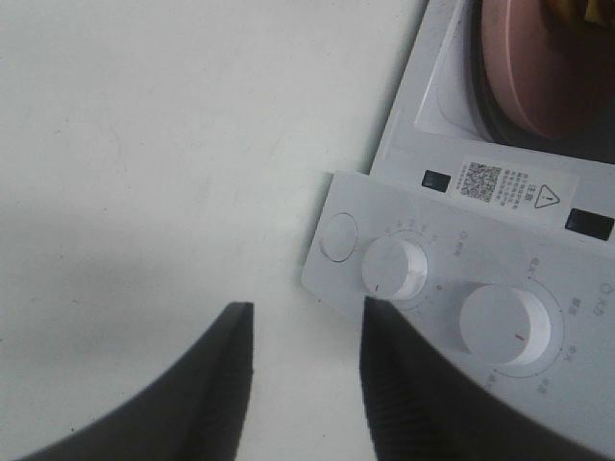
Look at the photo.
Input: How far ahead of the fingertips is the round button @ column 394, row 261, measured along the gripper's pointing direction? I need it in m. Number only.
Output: 0.155
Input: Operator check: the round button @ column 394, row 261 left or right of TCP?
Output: right
